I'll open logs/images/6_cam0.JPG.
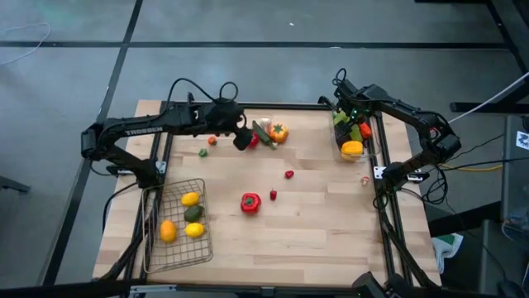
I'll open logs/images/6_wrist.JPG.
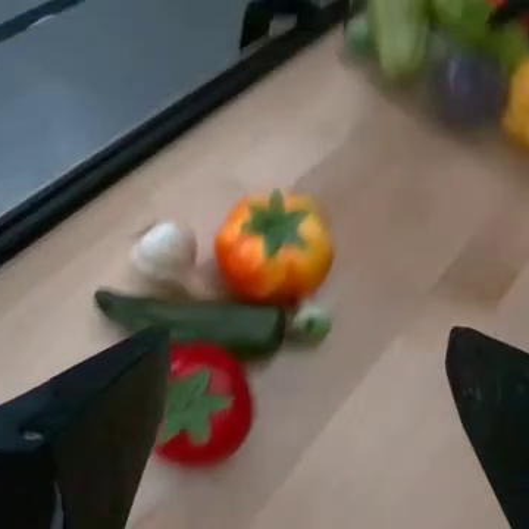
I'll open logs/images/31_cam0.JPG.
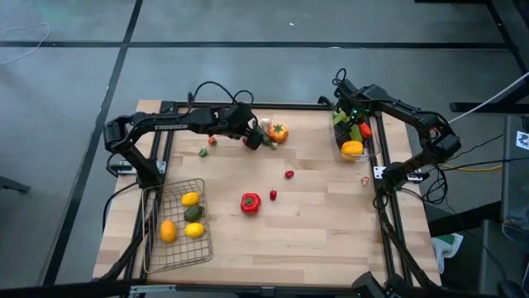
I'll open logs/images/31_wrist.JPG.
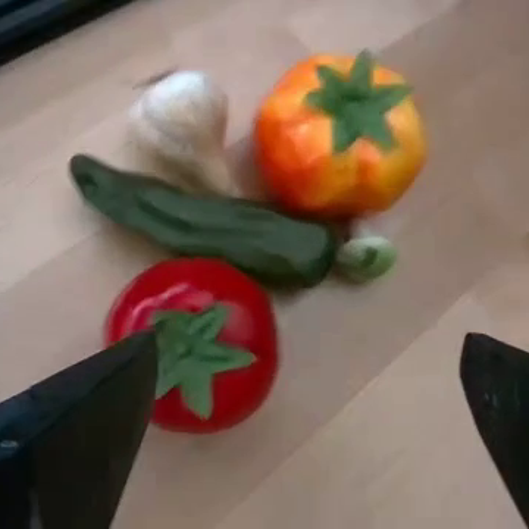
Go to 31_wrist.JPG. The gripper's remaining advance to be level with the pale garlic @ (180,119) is 0.120 m.
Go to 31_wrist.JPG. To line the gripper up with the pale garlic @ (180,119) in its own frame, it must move 0.046 m up.
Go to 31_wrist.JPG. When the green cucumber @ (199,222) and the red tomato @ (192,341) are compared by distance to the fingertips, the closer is the red tomato.
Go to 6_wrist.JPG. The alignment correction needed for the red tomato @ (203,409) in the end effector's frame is 0.037 m to the left and 0.096 m down.
